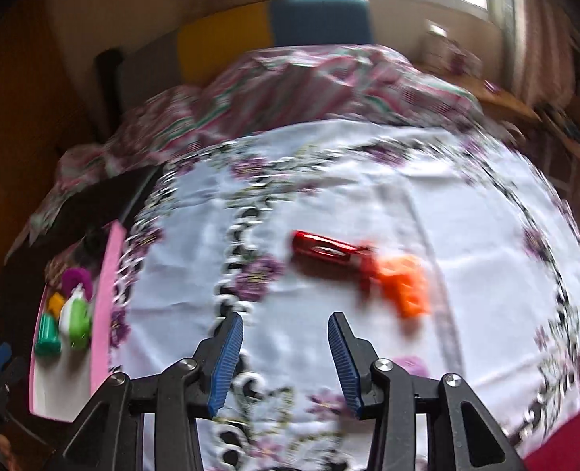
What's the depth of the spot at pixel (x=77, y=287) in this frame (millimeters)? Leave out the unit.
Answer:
238
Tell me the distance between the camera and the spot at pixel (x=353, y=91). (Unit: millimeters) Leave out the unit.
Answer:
469
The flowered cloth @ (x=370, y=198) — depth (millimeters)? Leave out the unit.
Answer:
313
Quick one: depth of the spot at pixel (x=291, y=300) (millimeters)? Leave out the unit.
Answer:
236
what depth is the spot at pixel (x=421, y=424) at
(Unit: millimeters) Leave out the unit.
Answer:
132
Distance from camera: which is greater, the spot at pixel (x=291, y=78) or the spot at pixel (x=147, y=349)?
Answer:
spot at pixel (x=291, y=78)
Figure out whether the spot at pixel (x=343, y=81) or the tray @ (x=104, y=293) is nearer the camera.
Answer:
tray @ (x=104, y=293)
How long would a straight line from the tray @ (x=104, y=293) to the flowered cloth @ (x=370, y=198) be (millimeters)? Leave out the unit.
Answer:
373
